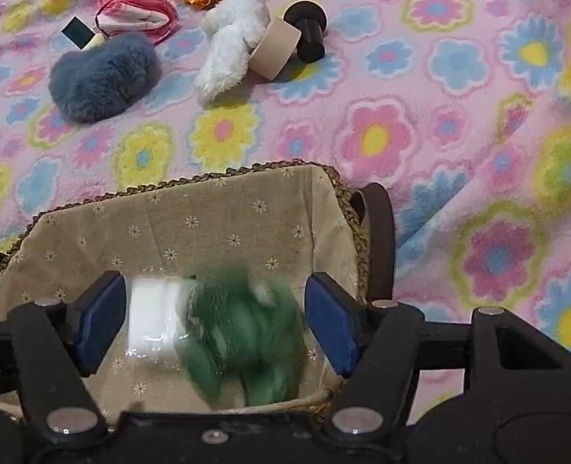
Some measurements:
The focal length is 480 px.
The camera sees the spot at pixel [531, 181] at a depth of 27.0 centimeters.
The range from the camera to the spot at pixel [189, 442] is 5.7 centimeters.
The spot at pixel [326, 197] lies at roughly 29.7 centimeters from the camera.
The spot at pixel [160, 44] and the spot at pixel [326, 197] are 29.0 centimeters apart.
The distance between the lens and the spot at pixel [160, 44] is 47.0 centimeters.
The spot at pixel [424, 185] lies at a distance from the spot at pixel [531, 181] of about 7.0 centimeters.
